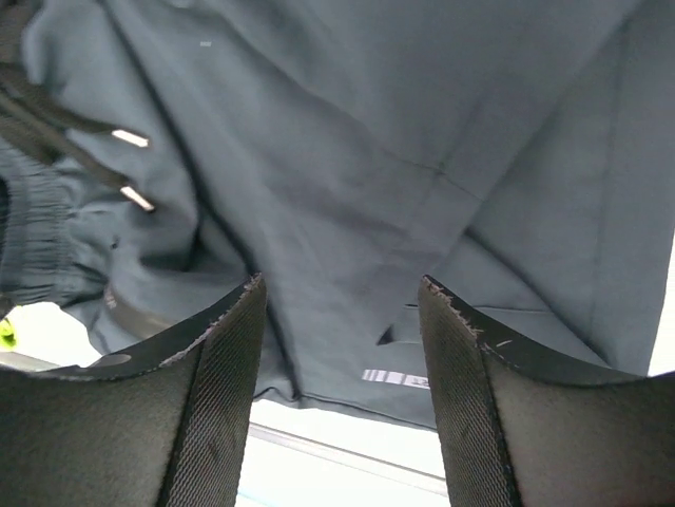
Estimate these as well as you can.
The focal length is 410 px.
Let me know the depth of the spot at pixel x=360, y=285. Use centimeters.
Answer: ~20.5 cm
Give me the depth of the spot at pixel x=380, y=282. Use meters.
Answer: ~0.199 m
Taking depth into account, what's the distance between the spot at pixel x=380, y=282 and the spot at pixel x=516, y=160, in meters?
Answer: ~0.081 m
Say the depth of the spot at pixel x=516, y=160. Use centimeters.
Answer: ~15.9 cm
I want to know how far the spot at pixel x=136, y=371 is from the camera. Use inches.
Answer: ~2.5 in
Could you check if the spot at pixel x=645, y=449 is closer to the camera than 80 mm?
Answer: Yes
